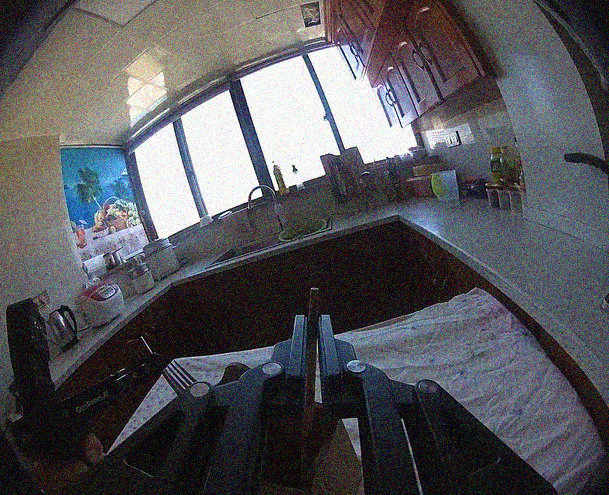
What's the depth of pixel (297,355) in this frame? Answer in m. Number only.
0.09
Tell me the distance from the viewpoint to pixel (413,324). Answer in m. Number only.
0.39
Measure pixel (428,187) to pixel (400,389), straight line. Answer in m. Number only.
1.46
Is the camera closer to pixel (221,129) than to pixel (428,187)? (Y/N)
N.
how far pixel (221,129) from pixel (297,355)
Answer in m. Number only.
2.16
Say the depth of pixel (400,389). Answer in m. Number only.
0.07
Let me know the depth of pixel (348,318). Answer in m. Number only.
1.30
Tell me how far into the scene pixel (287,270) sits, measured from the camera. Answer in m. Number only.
1.24
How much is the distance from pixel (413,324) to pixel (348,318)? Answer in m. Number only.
0.93
